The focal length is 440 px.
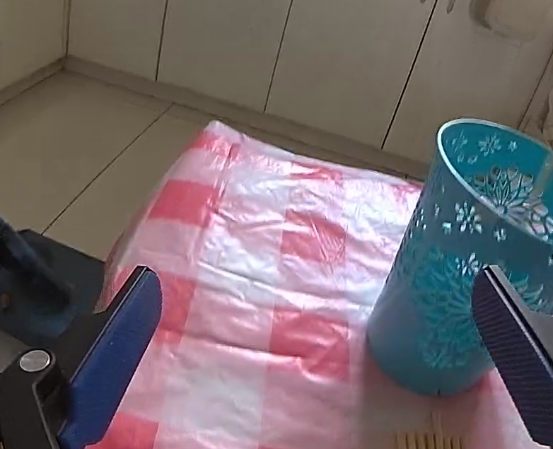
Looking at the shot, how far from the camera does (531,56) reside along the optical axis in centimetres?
97.6

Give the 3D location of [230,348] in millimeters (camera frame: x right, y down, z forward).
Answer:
(-30, 81, 277)

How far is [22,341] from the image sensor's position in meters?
0.643

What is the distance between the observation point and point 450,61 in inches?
41.41

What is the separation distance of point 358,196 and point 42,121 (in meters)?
1.074

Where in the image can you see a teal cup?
(488, 260)

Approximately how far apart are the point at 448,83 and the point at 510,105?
20.0cm

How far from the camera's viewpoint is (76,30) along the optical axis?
1.245 meters

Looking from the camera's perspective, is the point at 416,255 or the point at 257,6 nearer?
the point at 416,255

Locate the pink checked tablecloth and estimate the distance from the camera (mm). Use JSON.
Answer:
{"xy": [288, 203], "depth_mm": 402}

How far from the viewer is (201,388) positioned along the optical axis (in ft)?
0.818

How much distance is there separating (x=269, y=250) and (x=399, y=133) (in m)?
0.992

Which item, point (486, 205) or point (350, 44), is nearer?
point (486, 205)

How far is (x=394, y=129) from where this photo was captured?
1.223 meters

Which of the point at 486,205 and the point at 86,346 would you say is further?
the point at 486,205

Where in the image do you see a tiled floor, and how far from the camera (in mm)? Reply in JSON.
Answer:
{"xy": [92, 148], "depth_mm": 1101}

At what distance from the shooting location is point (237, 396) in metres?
0.251

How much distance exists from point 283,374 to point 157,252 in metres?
0.128

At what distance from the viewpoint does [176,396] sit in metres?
0.241

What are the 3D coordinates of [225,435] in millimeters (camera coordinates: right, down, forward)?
(-31, 122, 229)
